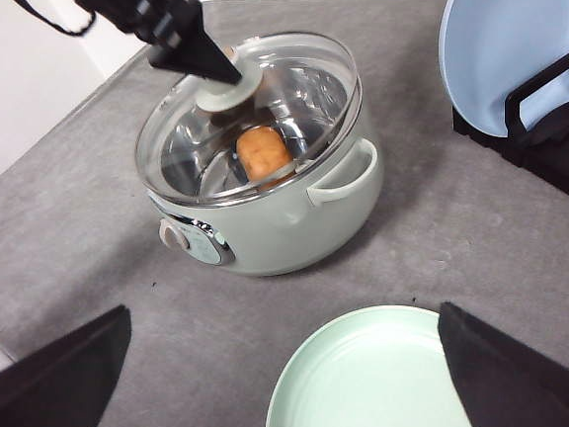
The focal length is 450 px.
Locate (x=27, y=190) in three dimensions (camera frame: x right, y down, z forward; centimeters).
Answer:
(-43.0, -3.9, 75.2)

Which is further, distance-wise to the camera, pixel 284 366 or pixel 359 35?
pixel 359 35

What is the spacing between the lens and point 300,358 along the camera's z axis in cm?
39.2

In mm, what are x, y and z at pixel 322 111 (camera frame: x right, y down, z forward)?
(44, -117, 512)

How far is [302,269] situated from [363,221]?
83 millimetres

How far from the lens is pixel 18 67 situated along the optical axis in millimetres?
1372

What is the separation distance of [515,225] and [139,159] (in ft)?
1.243

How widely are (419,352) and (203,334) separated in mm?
216

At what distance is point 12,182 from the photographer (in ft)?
2.570

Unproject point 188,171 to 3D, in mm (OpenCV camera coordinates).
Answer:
(-109, -48, 507)

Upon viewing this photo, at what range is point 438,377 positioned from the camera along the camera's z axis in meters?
0.363

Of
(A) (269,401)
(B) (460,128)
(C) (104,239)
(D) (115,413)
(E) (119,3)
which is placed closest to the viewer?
(E) (119,3)

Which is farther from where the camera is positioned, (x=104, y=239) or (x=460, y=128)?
(x=104, y=239)

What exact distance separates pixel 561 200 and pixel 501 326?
0.149 meters

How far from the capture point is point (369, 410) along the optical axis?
364 mm

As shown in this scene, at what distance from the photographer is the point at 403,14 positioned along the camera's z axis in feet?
2.388

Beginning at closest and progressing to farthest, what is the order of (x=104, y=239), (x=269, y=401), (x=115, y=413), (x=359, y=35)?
(x=269, y=401), (x=115, y=413), (x=104, y=239), (x=359, y=35)

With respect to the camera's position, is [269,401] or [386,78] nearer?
[269,401]

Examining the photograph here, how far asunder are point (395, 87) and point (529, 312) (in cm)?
35.5

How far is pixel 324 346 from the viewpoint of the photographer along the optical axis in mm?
397

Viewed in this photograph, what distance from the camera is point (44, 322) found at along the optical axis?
548 millimetres

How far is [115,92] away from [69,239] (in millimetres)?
369

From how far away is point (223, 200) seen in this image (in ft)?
1.260
